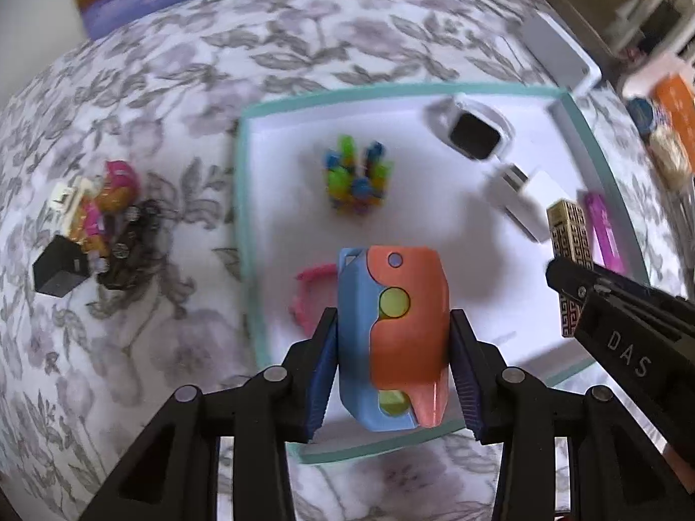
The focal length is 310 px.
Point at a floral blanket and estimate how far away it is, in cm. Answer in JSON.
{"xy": [146, 109], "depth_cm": 20.7}
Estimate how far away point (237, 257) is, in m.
0.187
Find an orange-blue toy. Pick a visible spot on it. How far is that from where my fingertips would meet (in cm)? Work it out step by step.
Where the fingertips would meet: pixel (389, 314), depth ≈ 13.1 cm
Orange-blue toy: pixel (391, 290), depth ≈ 10.4 cm
Forward = object depth − fingertip depth = 10.4 − 13.1 = -2.7 cm
Right of the fingertips ≈ 0.1 cm
Down from the fingertips ≈ -1.6 cm
Distance = √(forward² + right² + down²) = √((-2.7)² + 0.1² + (-1.6)²) = 3.1 cm
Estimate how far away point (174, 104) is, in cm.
21.2
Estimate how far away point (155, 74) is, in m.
0.218
